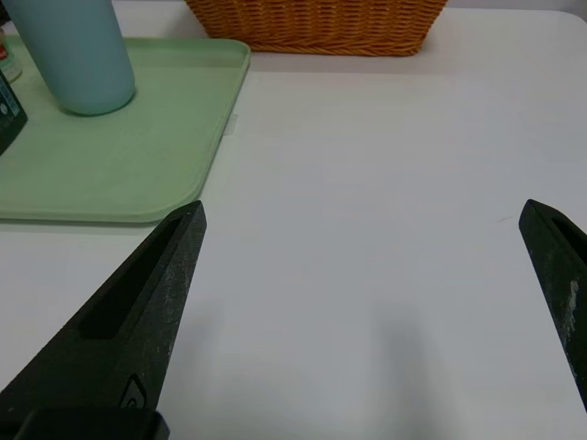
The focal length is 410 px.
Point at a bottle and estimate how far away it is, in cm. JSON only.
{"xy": [69, 30], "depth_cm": 29.2}
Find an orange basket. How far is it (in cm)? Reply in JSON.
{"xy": [360, 27], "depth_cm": 40.8}
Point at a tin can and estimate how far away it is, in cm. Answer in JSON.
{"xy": [1, 45], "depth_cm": 37.2}
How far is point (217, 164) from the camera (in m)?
0.305
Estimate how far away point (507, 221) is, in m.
0.267
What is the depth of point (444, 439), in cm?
17.6
